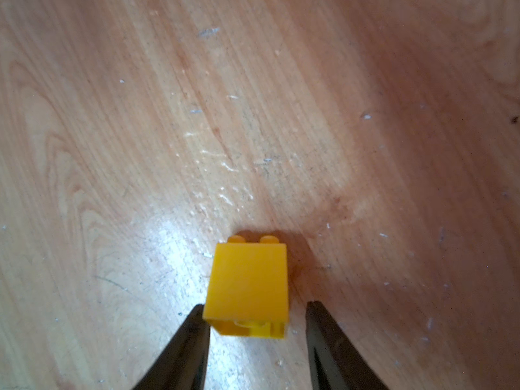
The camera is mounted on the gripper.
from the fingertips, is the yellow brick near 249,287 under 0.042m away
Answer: Yes.
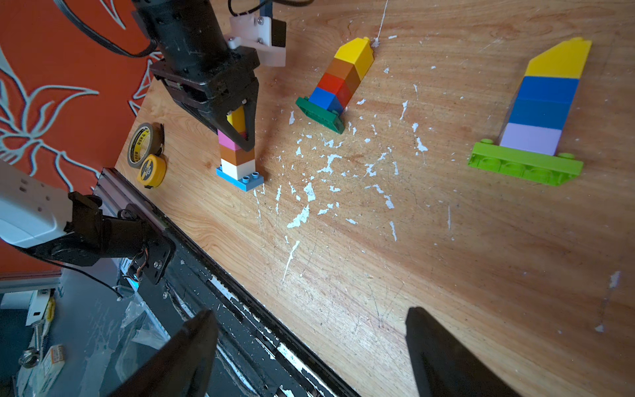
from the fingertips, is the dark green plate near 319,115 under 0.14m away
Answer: No.
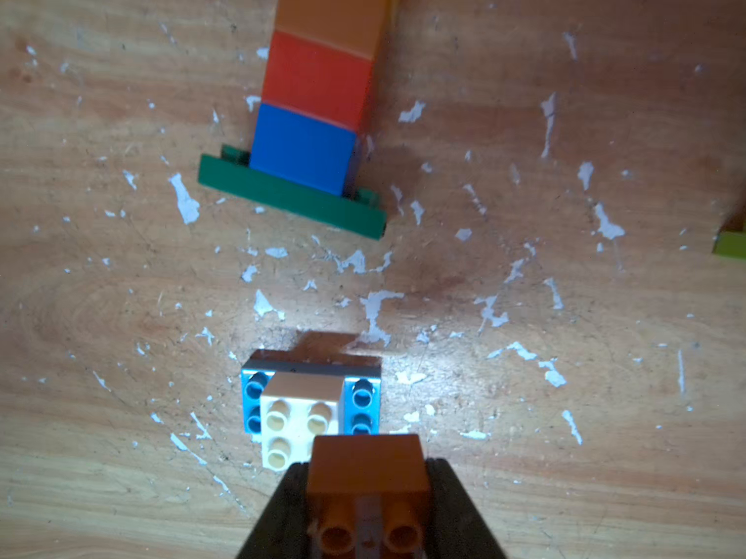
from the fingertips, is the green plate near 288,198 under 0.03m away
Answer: No.
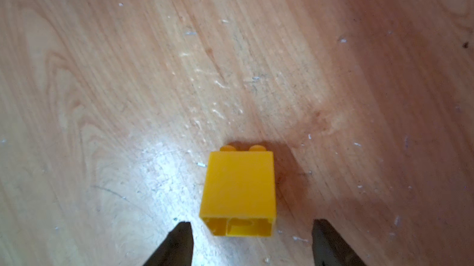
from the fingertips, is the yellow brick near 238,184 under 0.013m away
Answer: No.
